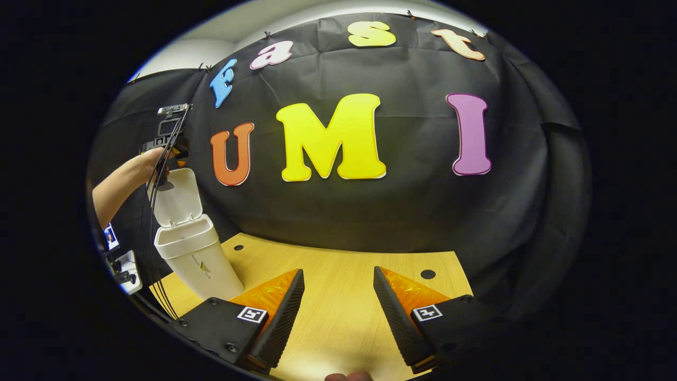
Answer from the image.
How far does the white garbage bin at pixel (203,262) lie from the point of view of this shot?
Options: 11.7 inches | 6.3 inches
11.7 inches
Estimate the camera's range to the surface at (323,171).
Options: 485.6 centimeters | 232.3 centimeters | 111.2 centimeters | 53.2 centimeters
53.2 centimeters
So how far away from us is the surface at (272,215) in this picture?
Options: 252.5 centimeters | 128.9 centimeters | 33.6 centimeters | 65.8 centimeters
65.8 centimeters
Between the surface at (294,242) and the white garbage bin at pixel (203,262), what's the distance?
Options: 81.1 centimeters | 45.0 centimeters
45.0 centimeters
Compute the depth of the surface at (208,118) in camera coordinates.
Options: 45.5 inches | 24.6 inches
24.6 inches
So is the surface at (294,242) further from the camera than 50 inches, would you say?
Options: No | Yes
No
